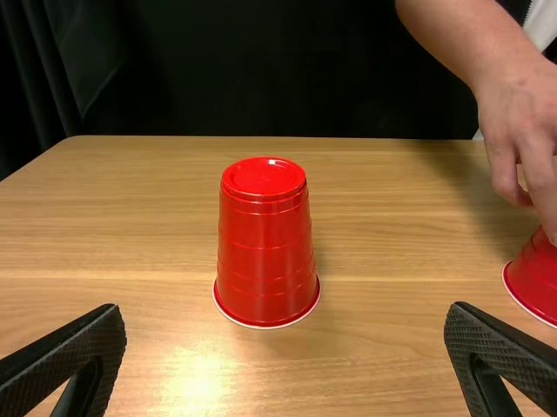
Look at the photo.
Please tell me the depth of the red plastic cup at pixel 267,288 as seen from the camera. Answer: roughly 26.6 centimeters
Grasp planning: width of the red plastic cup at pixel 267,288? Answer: roughly 7.5 centimeters
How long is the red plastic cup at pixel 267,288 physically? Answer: roughly 13.7 centimeters
